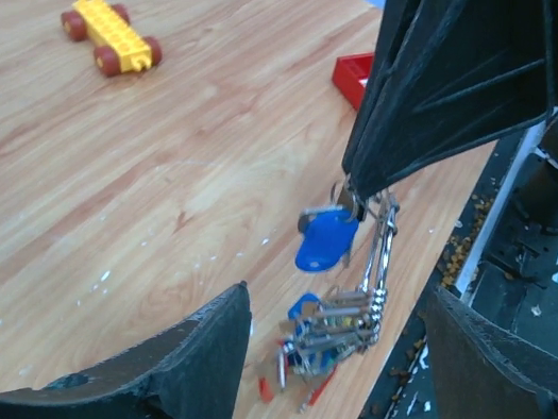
The blue key at (328,235) is located 0.052 m from the end effector's fingertips.
The yellow wheeled brick at (125,52) is positioned to the gripper's left.
From the lens, the yellow wheeled brick at (125,52) is about 0.447 m away.
